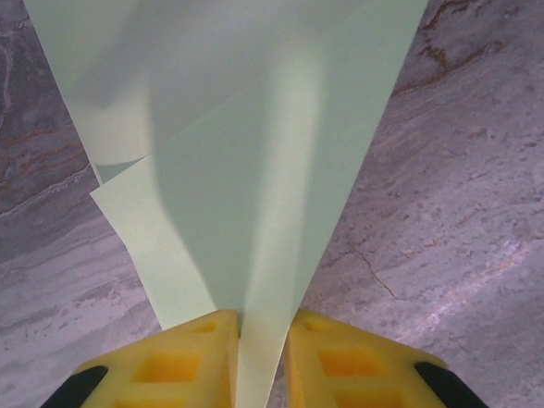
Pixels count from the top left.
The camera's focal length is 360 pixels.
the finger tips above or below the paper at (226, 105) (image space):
below
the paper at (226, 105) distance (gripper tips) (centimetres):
6.5
